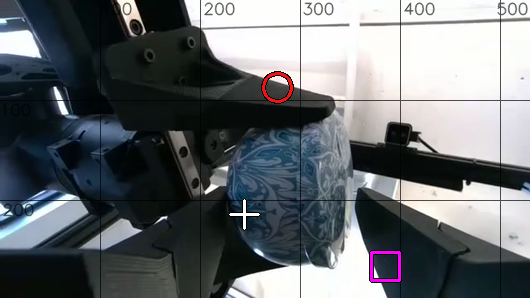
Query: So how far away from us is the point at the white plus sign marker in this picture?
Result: 0.094 m
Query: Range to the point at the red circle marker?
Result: 0.099 m
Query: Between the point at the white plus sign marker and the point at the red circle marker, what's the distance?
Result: 0.048 m
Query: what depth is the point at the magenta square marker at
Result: 0.084 m
